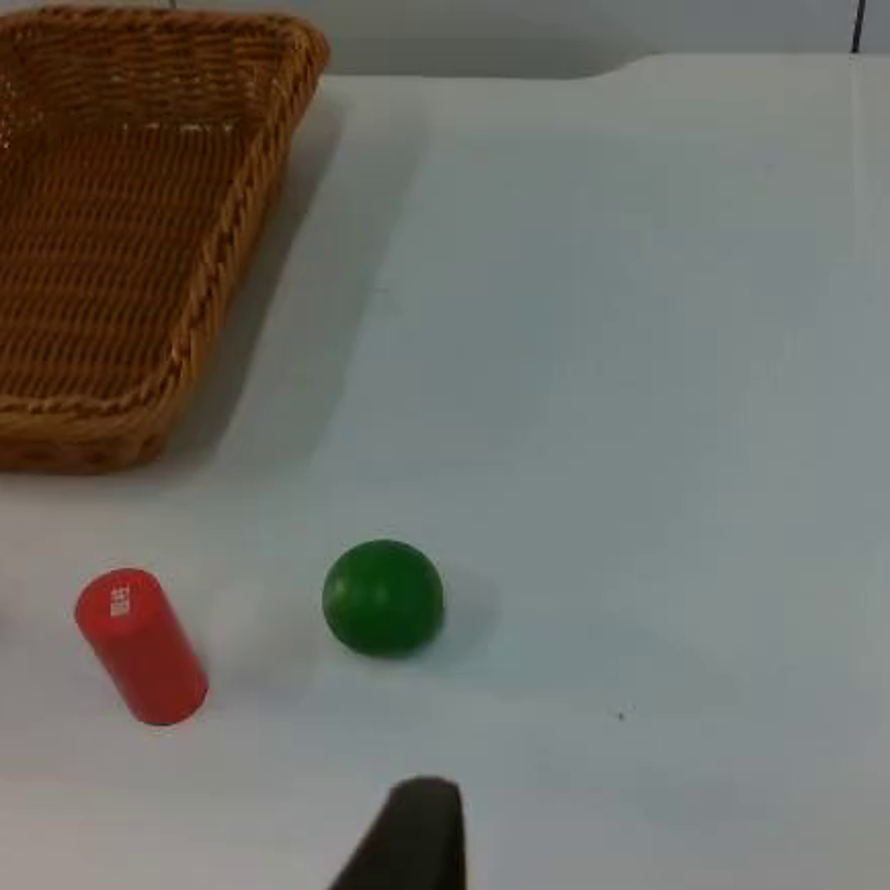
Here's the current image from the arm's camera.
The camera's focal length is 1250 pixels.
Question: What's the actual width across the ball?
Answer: Best guess: 4.3 cm.

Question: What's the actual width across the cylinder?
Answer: Best guess: 2.8 cm.

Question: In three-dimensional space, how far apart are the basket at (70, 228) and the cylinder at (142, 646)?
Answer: Somewhere around 30.3 cm.

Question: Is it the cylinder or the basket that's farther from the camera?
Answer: Looks like the basket.

